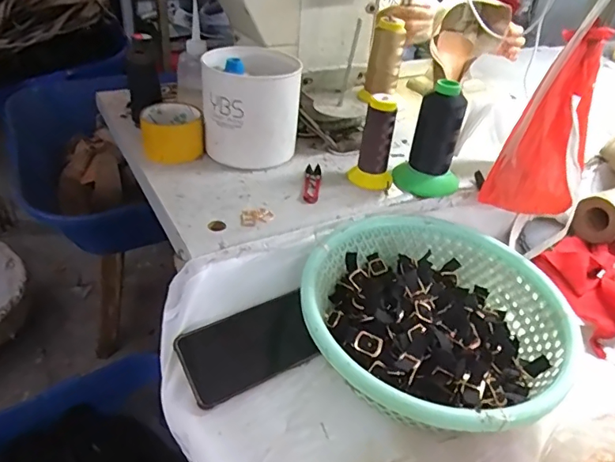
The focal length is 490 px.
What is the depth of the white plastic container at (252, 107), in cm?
69.5
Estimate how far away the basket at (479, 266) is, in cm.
53.2
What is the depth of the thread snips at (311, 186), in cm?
65.2
